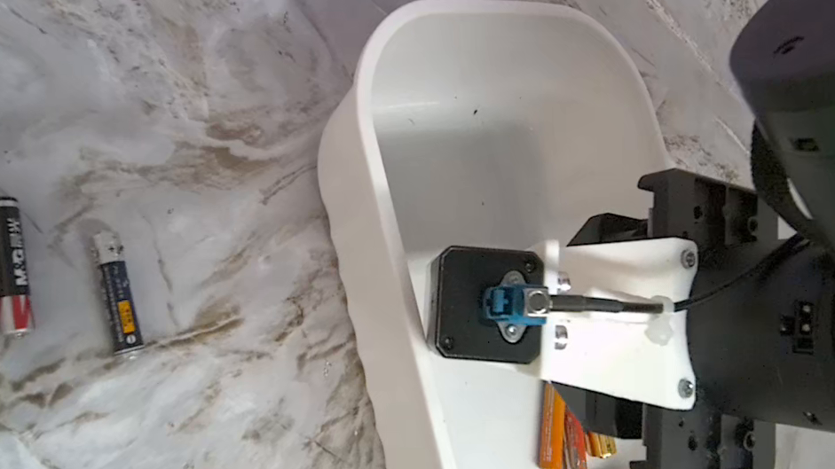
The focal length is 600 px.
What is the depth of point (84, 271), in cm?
21.0
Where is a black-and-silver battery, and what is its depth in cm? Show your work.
Location: (109, 254)
Endpoints: (106, 231), (129, 350)
Size in the image = √((129 − 106)² + (350 − 231)²) = 121 px
True size ≈ 3.9 cm
Distance = focal length × true size / size in the image = 600 × 3.9 / 121 = 19.3 cm
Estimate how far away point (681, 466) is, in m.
0.194
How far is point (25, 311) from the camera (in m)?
0.191
